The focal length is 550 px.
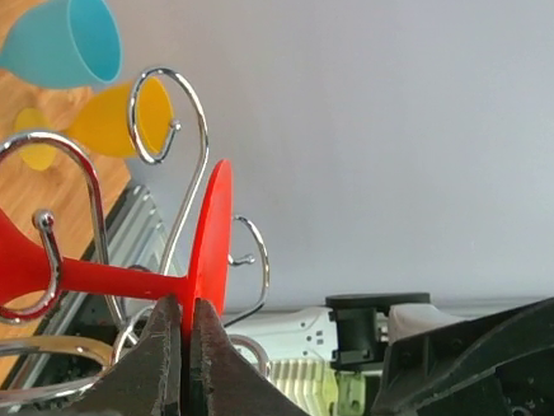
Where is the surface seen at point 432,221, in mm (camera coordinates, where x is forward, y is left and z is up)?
(854, -224, -22)

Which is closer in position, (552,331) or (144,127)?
(552,331)

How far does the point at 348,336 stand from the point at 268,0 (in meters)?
0.425

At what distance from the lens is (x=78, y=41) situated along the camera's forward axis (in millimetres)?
497

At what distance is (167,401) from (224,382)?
0.010 meters

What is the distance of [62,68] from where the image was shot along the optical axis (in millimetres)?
471

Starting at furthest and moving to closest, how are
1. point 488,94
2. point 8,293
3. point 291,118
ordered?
point 291,118, point 488,94, point 8,293

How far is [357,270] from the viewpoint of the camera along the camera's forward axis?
92.7 centimetres

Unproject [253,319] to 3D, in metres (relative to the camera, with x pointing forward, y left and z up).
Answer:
(0.682, 0.031, -0.139)

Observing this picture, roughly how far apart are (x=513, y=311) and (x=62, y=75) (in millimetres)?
400

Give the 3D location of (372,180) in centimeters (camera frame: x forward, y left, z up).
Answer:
(82.6, -13.4, 3.9)

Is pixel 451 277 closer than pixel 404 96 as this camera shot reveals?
No

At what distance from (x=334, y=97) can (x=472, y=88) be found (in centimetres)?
16.6

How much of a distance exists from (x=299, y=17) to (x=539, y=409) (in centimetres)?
52.7

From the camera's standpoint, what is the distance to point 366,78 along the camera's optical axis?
740 mm

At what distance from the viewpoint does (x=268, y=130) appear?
80.2 cm

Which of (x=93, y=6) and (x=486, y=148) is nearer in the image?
(x=93, y=6)

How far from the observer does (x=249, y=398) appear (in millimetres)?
79

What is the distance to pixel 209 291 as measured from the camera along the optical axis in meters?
0.153

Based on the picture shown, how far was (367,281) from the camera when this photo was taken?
93.9 centimetres

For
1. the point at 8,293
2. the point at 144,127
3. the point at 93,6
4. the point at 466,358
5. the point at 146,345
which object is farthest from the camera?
the point at 144,127

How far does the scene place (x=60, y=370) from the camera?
0.620 meters

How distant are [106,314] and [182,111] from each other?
31.4 centimetres
